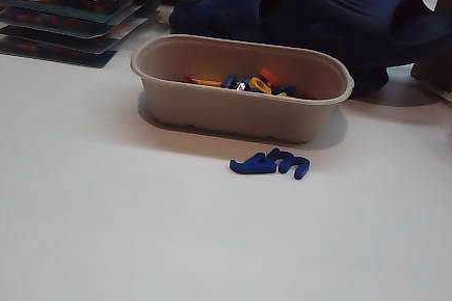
Q: Point to any tray, then give the depth in m.
A: (242, 96), 0.37 metres
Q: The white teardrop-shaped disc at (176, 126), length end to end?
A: no white teardrop-shaped disc visible
